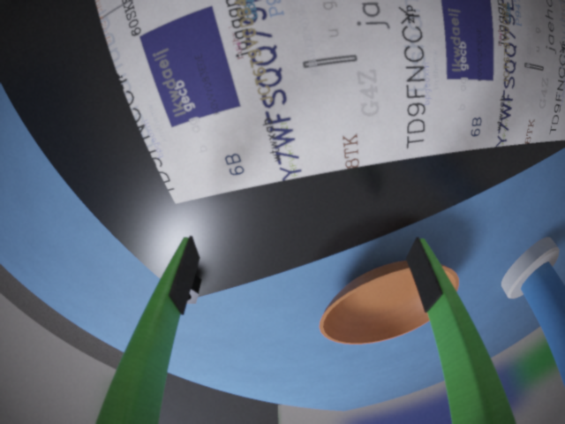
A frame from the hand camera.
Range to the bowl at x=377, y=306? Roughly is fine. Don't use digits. twenty centimetres
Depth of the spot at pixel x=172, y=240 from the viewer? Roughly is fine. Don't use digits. fifteen centimetres
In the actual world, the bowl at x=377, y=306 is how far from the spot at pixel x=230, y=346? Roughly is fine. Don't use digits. seventeen centimetres
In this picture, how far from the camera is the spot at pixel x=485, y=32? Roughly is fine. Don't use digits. seven centimetres
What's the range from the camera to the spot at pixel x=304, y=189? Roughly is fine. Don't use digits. thirteen centimetres
